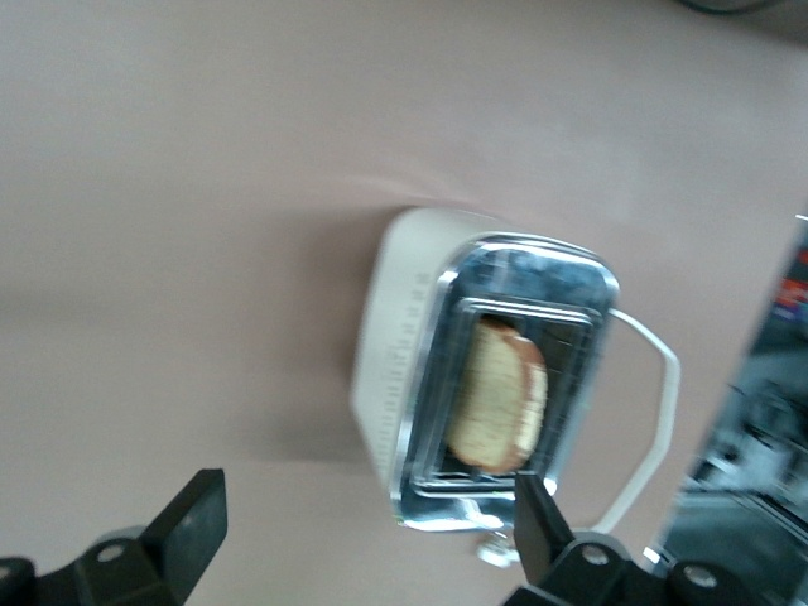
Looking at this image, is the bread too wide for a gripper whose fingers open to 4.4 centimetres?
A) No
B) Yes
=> B
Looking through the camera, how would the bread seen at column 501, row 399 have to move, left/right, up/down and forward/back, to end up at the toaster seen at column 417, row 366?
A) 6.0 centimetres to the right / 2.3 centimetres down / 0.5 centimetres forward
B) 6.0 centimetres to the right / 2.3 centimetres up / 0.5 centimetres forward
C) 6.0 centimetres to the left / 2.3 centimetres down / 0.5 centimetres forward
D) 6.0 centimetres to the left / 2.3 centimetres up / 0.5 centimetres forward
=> D
